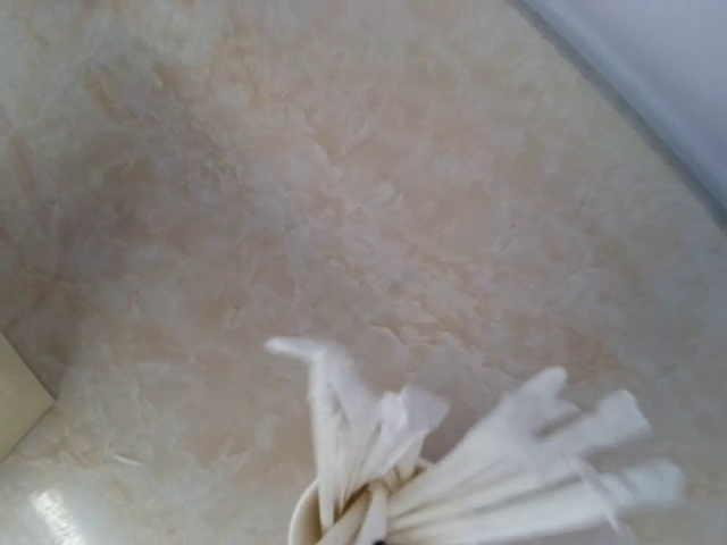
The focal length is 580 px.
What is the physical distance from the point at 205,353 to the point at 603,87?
37.5cm

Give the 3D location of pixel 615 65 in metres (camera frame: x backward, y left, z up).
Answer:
(-0.455, -0.220, 0.178)

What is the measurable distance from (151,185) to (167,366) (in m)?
0.14

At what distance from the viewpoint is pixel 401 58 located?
0.45 meters

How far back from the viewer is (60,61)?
17.41 inches

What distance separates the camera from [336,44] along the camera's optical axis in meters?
0.45

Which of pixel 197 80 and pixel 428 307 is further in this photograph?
pixel 197 80

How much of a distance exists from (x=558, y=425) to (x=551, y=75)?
0.36 metres

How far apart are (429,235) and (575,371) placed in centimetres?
14.0

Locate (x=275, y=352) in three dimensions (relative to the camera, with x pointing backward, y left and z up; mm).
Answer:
(-386, 55, -53)

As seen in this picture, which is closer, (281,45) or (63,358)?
(63,358)

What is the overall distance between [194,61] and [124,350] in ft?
0.77

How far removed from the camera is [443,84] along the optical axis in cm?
44.0

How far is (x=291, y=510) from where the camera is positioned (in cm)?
35.9

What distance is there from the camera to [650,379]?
0.39 metres

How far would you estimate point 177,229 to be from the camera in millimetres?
406

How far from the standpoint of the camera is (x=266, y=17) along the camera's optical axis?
454 mm

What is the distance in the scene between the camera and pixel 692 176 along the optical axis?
1.406 ft

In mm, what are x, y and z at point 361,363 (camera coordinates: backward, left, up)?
(-385, -3, -61)

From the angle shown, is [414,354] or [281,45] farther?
[281,45]

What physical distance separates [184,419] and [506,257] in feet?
0.82
